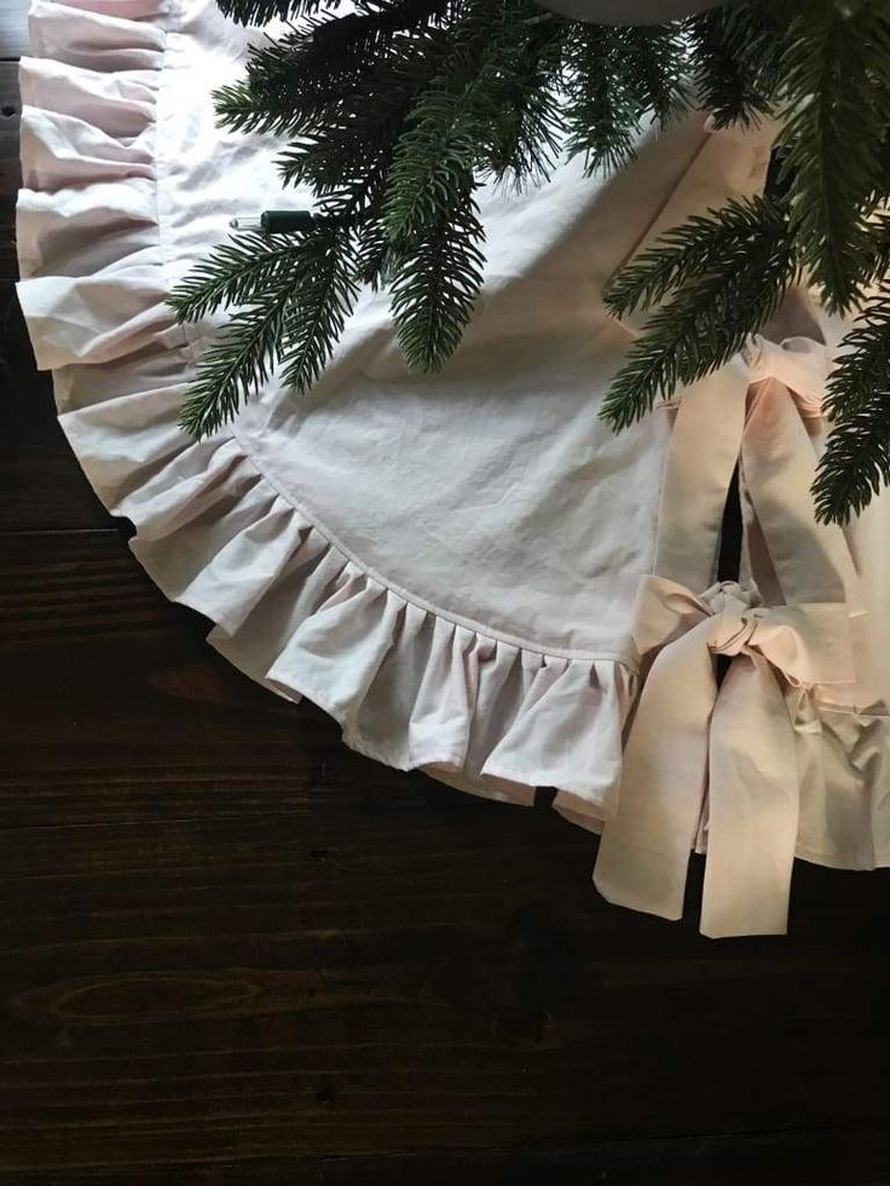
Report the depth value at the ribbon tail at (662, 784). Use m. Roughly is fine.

1.28

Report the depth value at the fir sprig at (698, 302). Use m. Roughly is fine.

1.00

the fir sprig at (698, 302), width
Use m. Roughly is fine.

0.08

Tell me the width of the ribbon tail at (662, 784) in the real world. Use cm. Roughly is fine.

6

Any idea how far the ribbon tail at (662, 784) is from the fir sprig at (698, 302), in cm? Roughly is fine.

43

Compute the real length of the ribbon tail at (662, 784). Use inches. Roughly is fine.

9

